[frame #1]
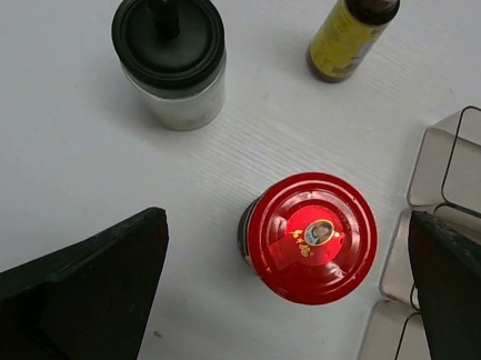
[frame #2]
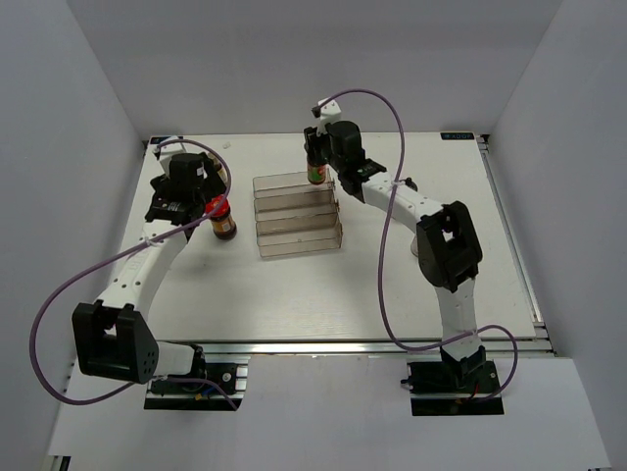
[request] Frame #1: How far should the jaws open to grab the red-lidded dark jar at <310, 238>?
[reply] 6.5 cm
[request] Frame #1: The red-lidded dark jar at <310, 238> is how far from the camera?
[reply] 21.5 cm
